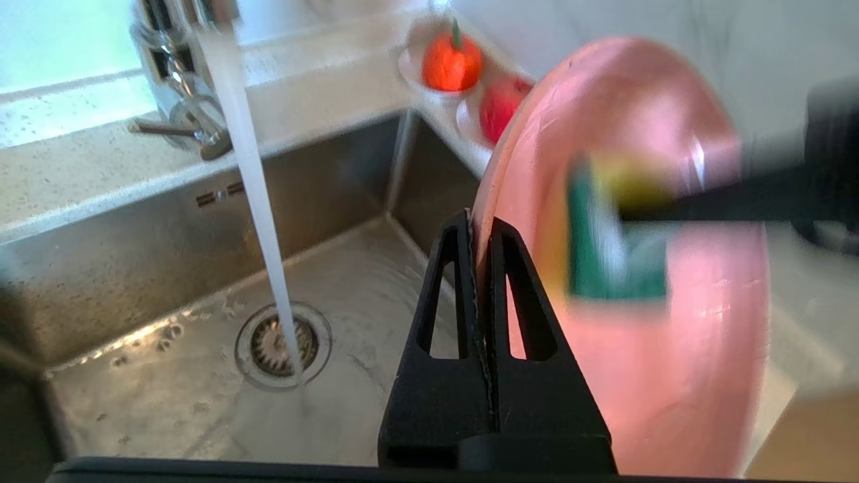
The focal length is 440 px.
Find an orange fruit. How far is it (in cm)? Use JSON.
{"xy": [450, 64], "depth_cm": 54.4}
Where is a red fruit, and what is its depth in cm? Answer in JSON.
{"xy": [502, 107], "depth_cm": 50.3}
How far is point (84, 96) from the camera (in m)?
0.403
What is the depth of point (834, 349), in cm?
41.2
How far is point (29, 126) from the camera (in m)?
0.392
